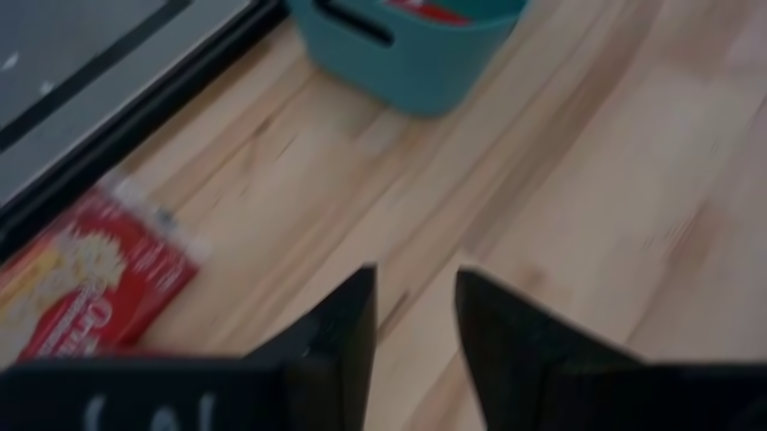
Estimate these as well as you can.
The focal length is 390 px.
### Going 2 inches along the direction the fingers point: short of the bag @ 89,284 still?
Yes

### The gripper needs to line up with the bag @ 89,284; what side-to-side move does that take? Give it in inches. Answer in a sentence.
Centering the tool tip on the bag @ 89,284 calls for a sideways translation of 8.4 inches left.

